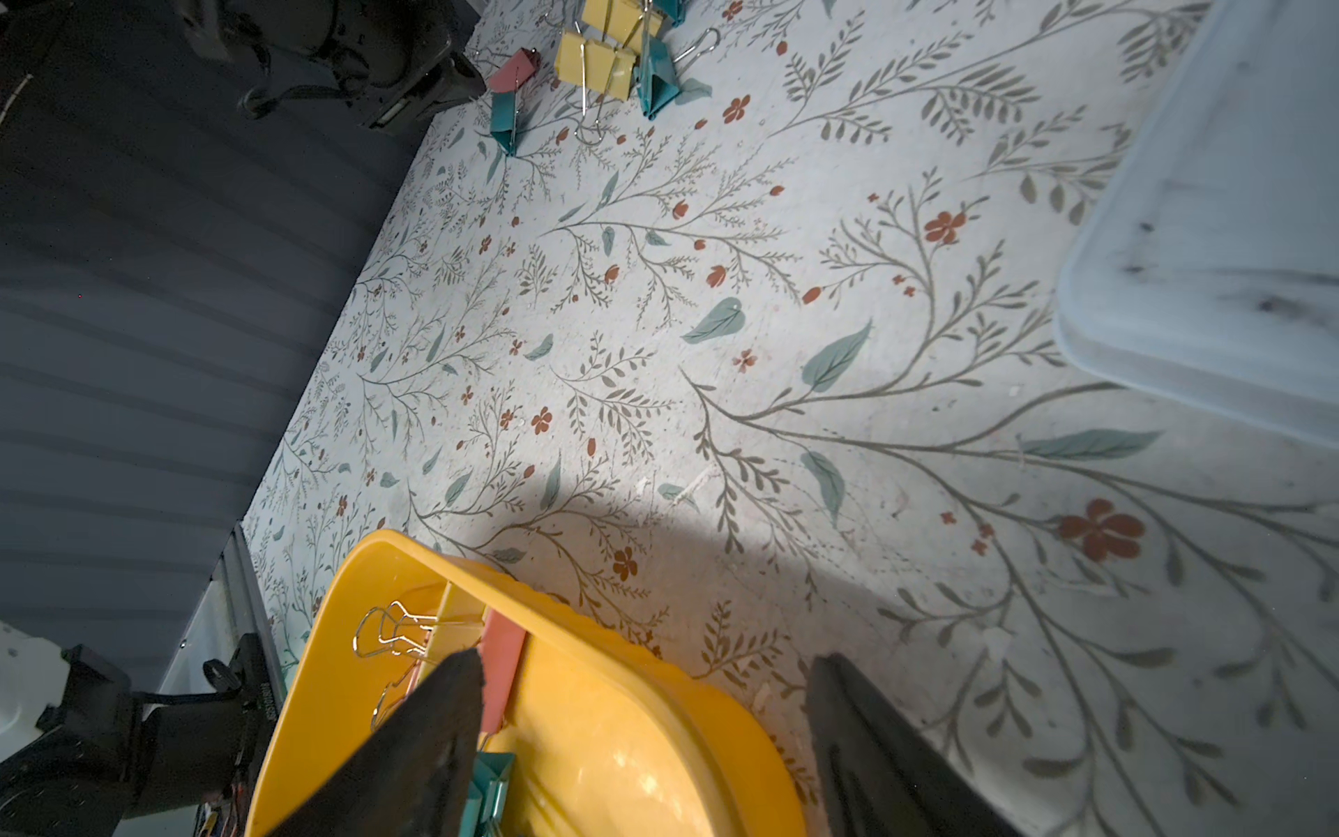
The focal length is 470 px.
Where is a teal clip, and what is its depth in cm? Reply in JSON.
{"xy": [504, 129], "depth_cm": 42.1}
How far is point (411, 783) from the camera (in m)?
0.07
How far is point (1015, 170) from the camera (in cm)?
16.6
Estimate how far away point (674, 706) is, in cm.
11.5
